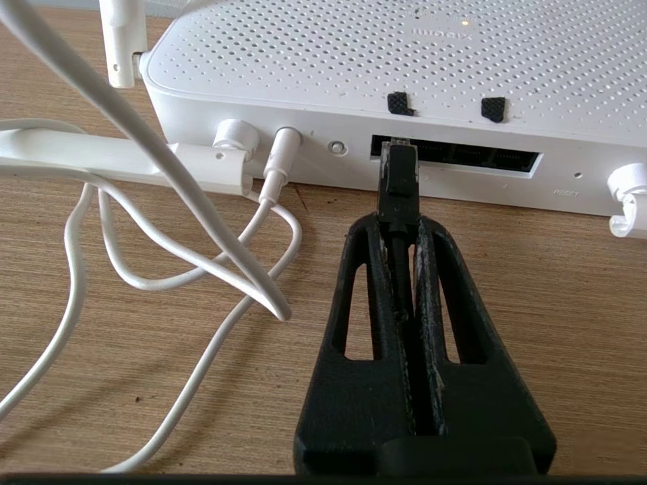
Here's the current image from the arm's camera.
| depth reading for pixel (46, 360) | 115 mm. |
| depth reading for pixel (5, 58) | 203 mm. |
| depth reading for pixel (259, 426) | 113 mm. |
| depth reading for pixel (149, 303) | 133 mm. |
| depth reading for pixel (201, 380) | 120 mm. |
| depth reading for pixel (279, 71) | 141 mm. |
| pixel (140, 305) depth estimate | 133 mm. |
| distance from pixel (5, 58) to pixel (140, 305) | 147 mm. |
